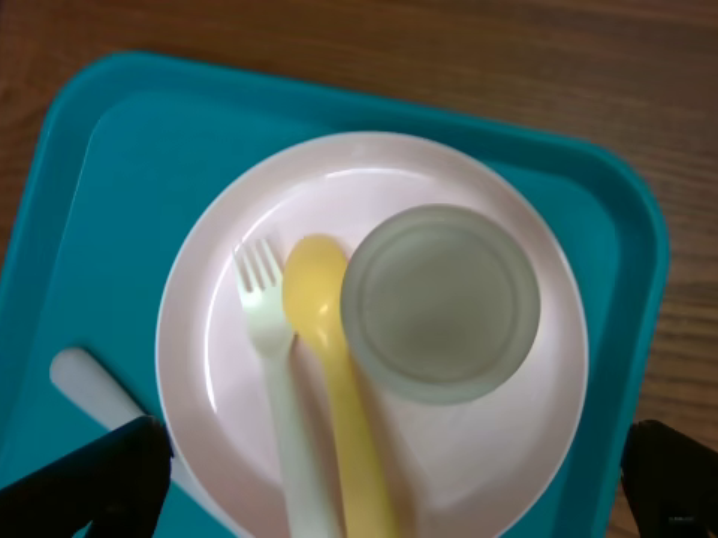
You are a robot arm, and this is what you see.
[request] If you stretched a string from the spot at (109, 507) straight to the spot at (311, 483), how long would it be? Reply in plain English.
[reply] Just about 5.2 in.
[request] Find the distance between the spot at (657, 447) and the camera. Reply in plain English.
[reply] Looks like 3.2 in.
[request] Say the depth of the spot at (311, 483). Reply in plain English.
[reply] Maybe 7.9 in.
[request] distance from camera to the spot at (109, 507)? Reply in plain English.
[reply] It's 3.2 in away.
